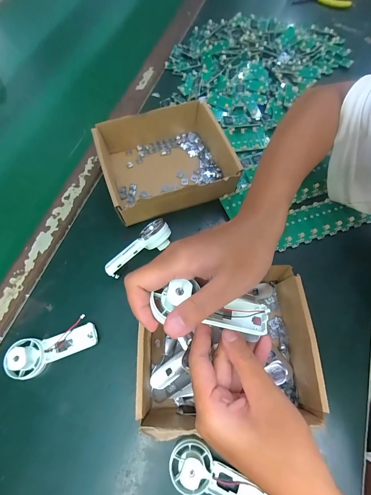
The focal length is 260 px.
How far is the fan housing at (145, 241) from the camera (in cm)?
31.9
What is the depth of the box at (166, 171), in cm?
35.4
